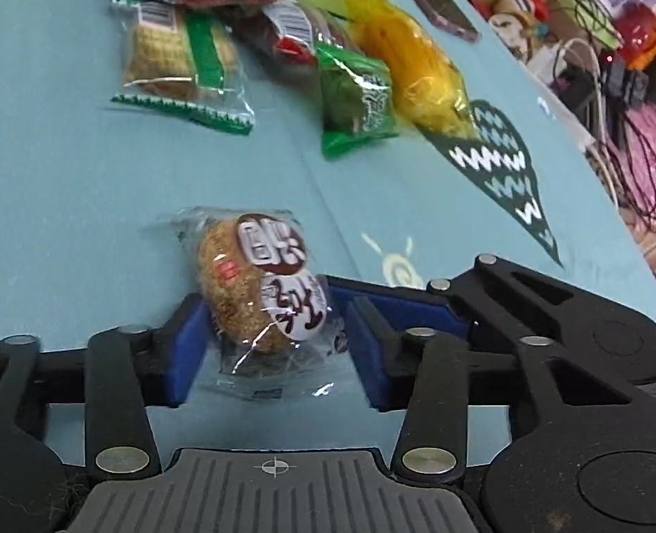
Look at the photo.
(1) Depth reading at the yellow pack at pixel 418,70, in cm? Answer unknown if you can't see it.
Solution: Around 29.2 centimetres
(2) At which pixel can you see a green pack, and how far away, in cm? Answer unknown if you can't see it.
Solution: 355,93, 23.6 centimetres
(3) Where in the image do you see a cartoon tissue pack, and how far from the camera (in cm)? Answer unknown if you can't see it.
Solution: unknown
(4) Point 180,185 closer than 8.9 centimetres to the lens? Answer yes or no.
Solution: No
